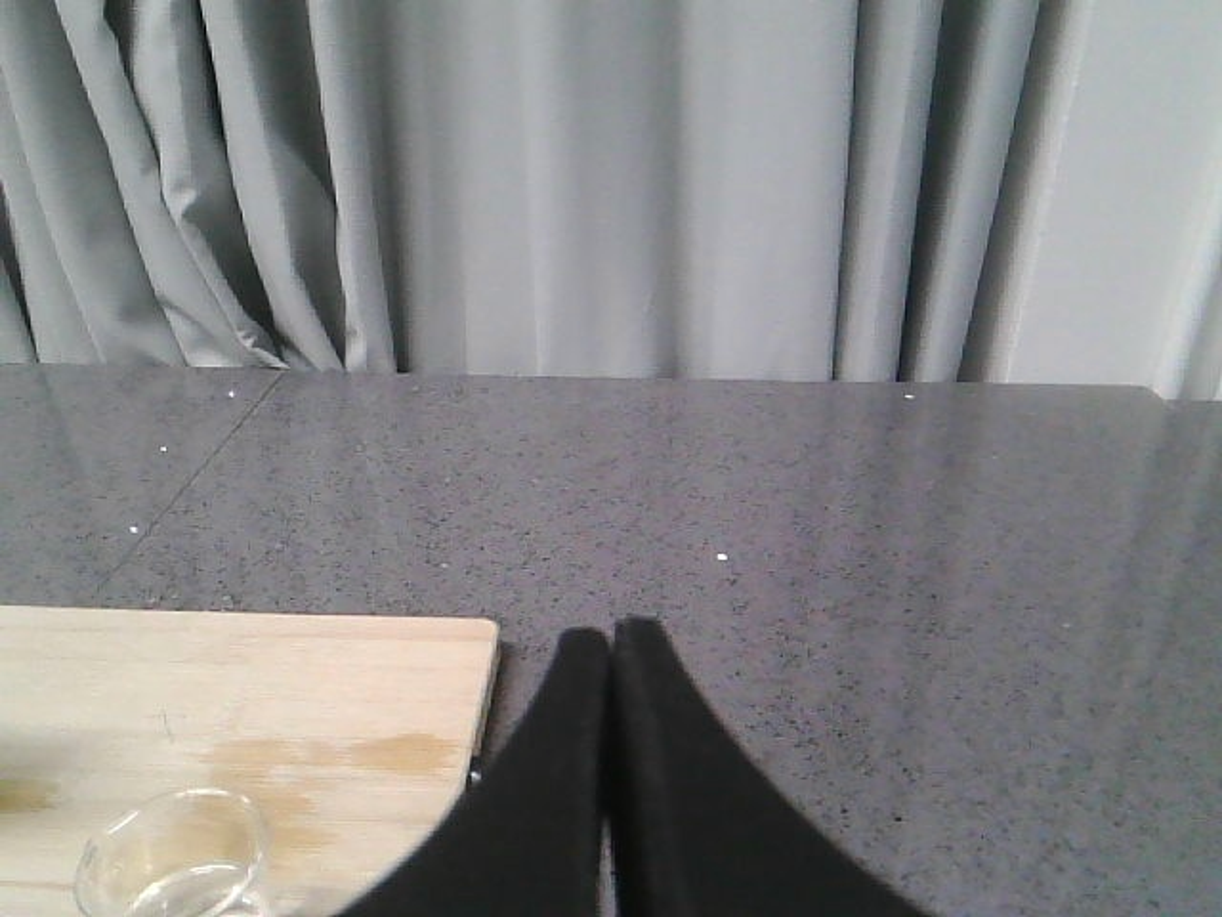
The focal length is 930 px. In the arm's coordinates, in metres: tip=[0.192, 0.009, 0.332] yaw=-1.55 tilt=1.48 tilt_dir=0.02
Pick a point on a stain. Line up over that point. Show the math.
Stain: pixel (23, 793)
Spot straight below the gripper: below the picture
Gap right in the picture: about -0.229 m
Gap up in the picture: about 0.172 m
Picture right, in the arm's axes = (cos(yaw), sin(yaw)) = (cos(-1.55), sin(-1.55)) = (0.021, -1.000)
Picture up, in the arm's axes = (-sin(yaw), cos(yaw)) = (1.000, 0.021)
Move = gap right * picture right + gap up * picture up = -0.229 * (0.021, -1.000) + 0.172 * (1.000, 0.021) = (0.167, 0.233) m
New position = tip + move = (0.192, 0.009) + (0.167, 0.233) = (0.359, 0.242) m
Length of the move = sqrt(0.167^2 + 0.233^2) = 0.287 m
Already lined up (within 0.02 m)? 0.287 >= 0.02, so no
